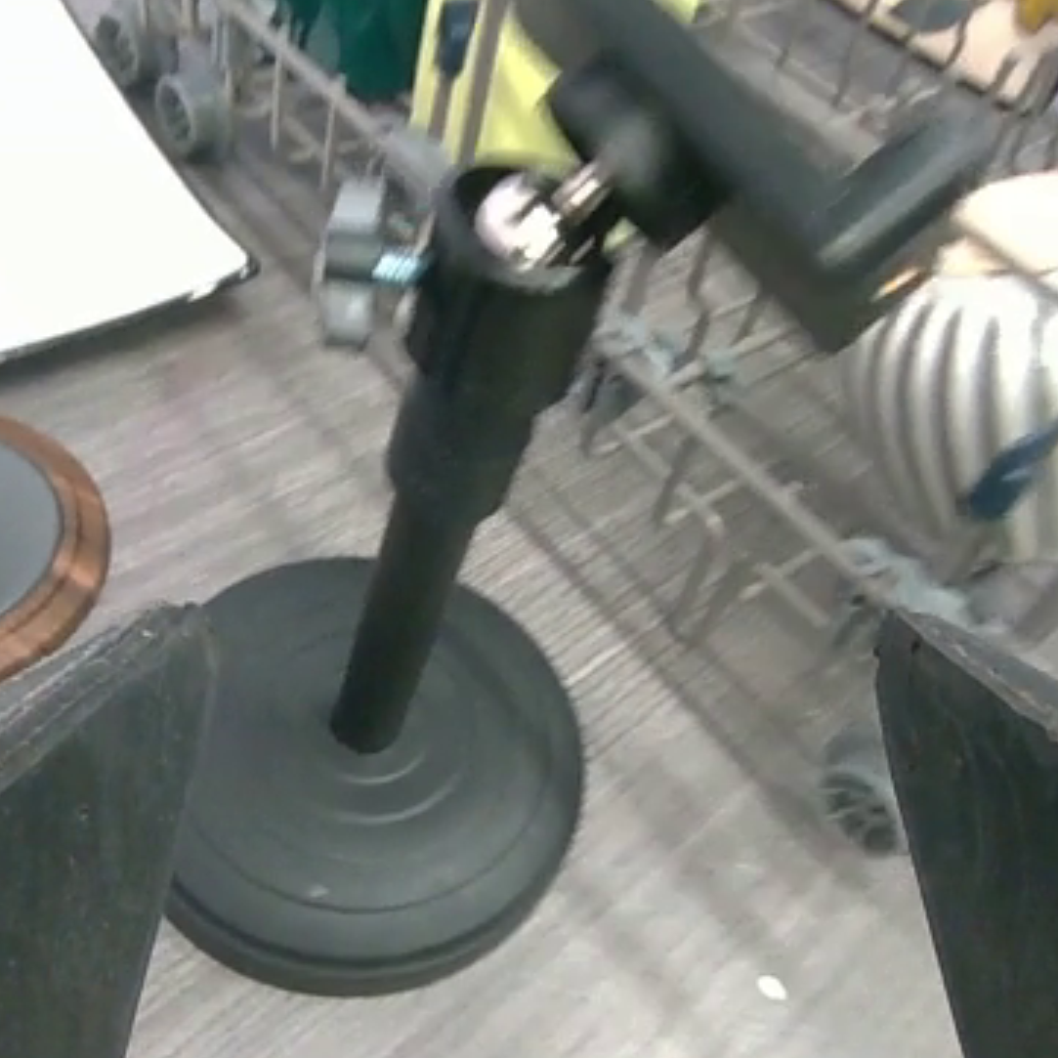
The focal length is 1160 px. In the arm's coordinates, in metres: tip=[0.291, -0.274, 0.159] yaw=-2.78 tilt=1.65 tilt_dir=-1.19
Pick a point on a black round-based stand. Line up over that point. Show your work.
Black round-based stand: at (382, 813)
Where the gripper would land: (408, 1026)
Error right in the image ≈ -0.012 m
Error up in the image ≈ 0.040 m
Image right, in the arm's axes = (cos(yaw), sin(yaw)) = (cos(-2.78), sin(-2.78)) = (-0.935, -0.354)
Image up, in the arm's axes = (-sin(yaw), cos(yaw)) = (0.354, -0.935)
Move = error right × image right + error up × image up = -0.012 × (-0.935, -0.354) + 0.040 × (0.354, -0.935) = (0.025, -0.033) m
New position = tip + move = (0.291, -0.274) + (0.025, -0.033) = (0.316, -0.307) m
Length of the move = √(0.025² + (-0.033)²) = 0.041 m
Lined up before the move (within 0.02 m)? 0.041 ≥ 0.02, so no
